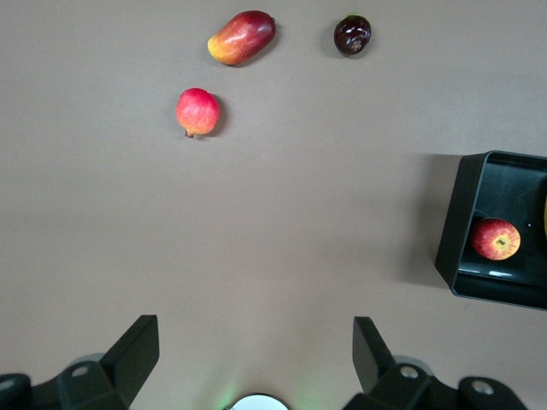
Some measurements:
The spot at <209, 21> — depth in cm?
59.8
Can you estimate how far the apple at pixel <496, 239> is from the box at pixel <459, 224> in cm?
7.0
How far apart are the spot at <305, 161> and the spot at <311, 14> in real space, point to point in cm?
25.8
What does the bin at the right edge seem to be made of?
Plastic
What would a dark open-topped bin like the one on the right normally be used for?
Holding or storing things
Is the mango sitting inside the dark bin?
No, it's outside
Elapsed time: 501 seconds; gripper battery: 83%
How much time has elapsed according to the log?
501 seconds
